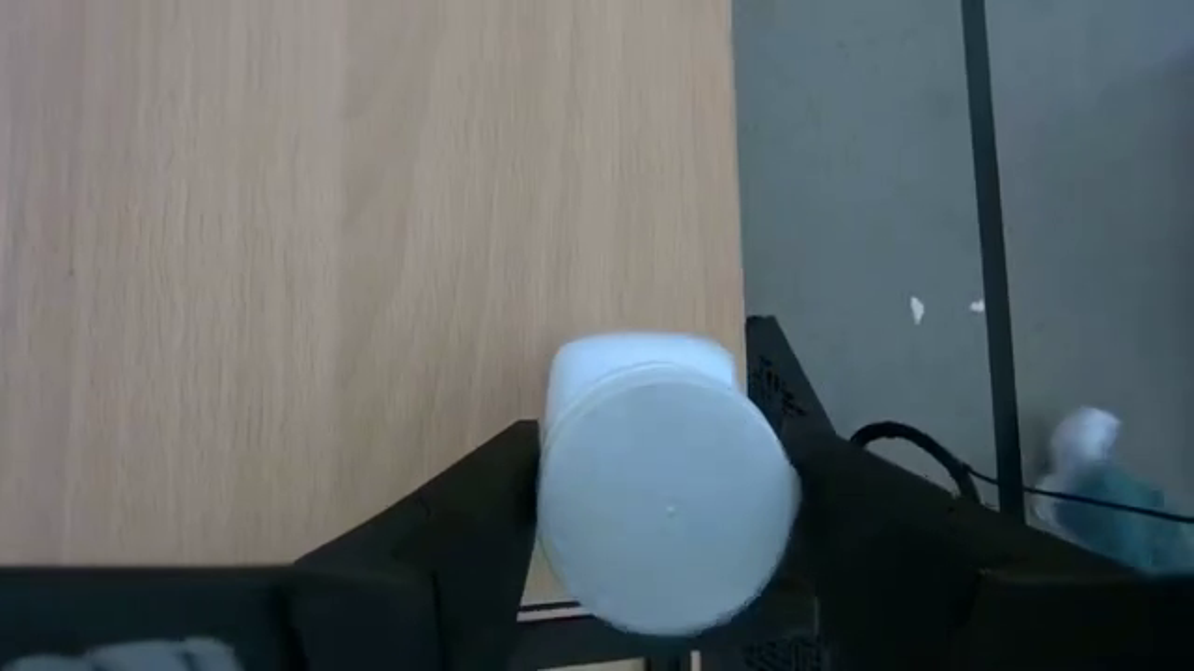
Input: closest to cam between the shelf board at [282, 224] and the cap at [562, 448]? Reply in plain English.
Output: Comparing how far the shelf board at [282, 224] and the cap at [562, 448] are from the camera, the nearer is the cap.
